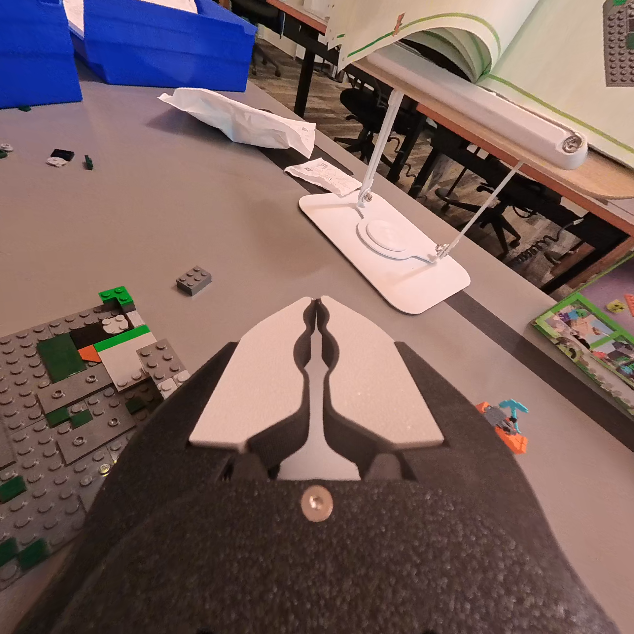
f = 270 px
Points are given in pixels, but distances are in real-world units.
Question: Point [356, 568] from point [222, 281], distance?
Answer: 23.7 cm

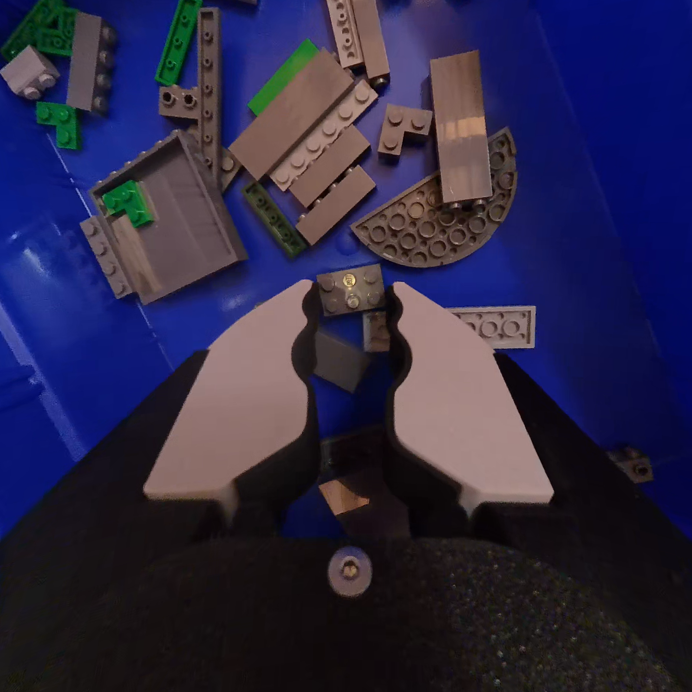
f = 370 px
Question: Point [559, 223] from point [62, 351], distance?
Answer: 17.7 cm

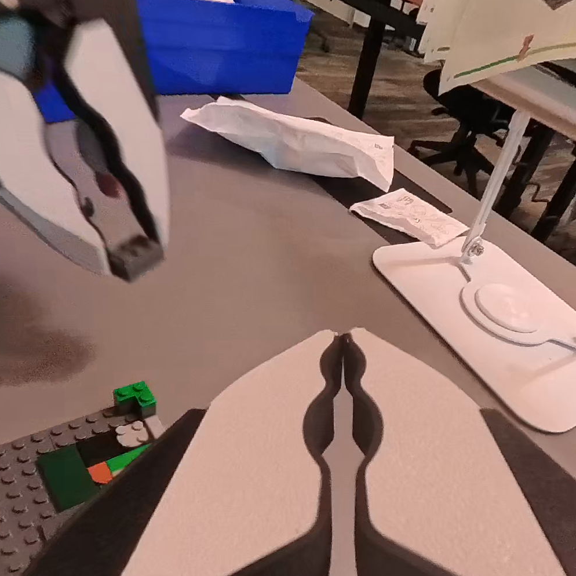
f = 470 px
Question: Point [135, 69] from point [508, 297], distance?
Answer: 32.5 cm

